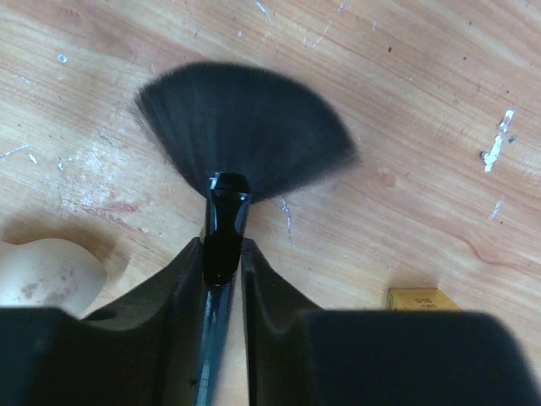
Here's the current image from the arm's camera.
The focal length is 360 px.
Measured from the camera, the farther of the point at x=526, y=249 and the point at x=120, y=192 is the point at x=526, y=249.
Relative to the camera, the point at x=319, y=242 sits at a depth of one hundred fifty-seven millimetres.
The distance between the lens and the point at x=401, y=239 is one hundred sixty-one millimetres.
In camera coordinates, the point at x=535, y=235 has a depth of one hundred sixty-seven millimetres.
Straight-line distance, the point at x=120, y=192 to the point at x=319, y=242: eighty-five millimetres.
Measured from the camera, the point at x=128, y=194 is one hundred forty-one millimetres away.
